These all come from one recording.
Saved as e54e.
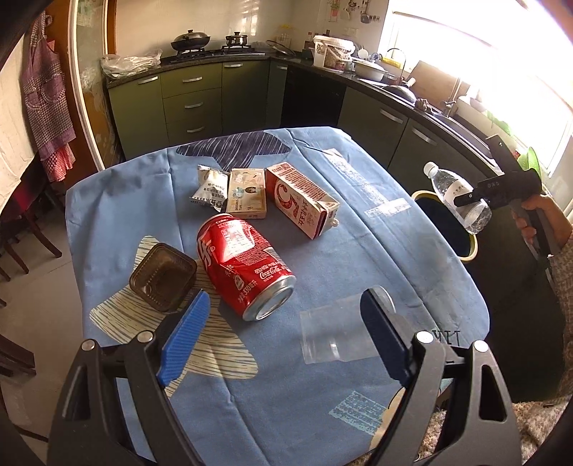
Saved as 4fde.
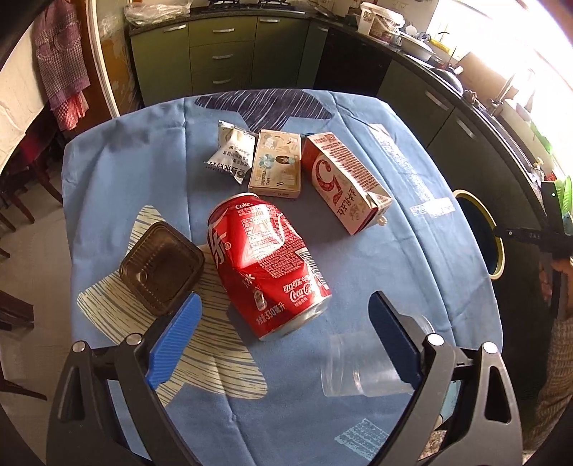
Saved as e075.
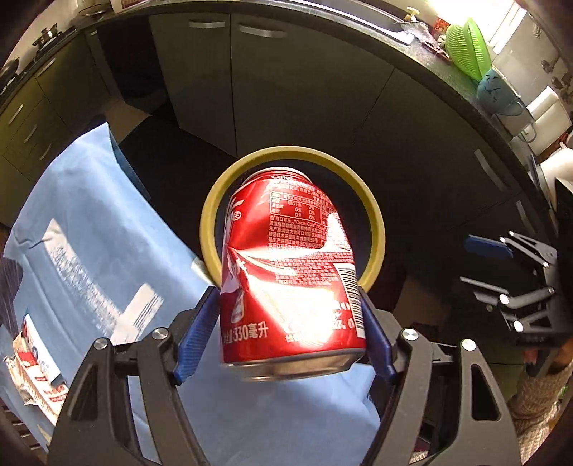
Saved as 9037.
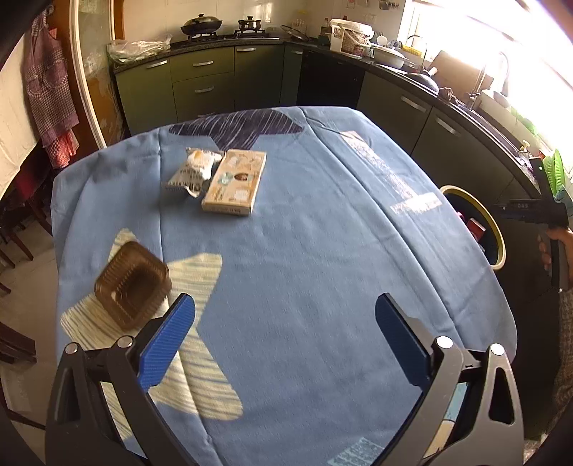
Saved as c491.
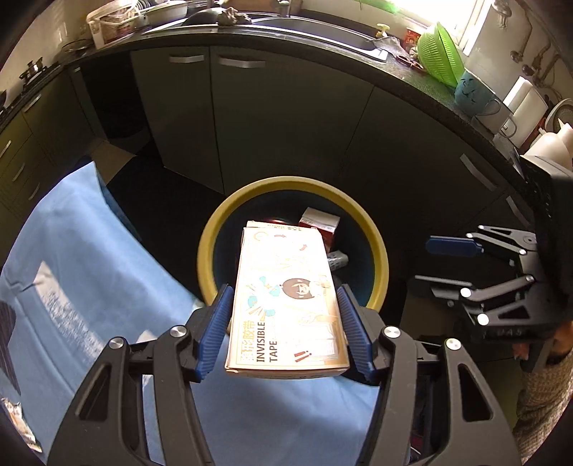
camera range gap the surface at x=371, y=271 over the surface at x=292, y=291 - 0.160 m
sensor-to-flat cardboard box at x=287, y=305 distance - 0.105 m
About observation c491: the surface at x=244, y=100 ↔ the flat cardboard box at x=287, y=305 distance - 0.559 m
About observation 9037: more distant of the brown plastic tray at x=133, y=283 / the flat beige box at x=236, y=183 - The flat beige box
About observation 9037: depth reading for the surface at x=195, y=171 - 0.233 m
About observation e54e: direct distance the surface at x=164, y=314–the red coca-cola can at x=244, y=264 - 0.117 m
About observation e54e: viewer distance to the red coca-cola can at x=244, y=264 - 0.200 m
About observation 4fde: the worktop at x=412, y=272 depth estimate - 0.229 m
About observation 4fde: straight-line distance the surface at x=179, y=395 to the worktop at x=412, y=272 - 0.279 m
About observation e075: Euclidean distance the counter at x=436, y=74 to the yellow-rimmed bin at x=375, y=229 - 0.322 m
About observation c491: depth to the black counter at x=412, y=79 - 0.312 m
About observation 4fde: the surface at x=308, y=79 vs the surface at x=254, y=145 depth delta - 1.139 m
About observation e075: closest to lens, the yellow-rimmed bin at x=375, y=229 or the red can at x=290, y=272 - The red can
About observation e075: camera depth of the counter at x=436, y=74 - 0.243 m
